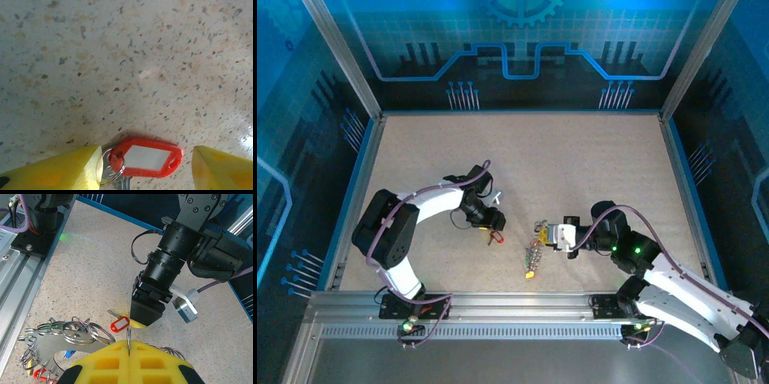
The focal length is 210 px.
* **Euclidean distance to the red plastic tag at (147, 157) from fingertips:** 2.6 centimeters
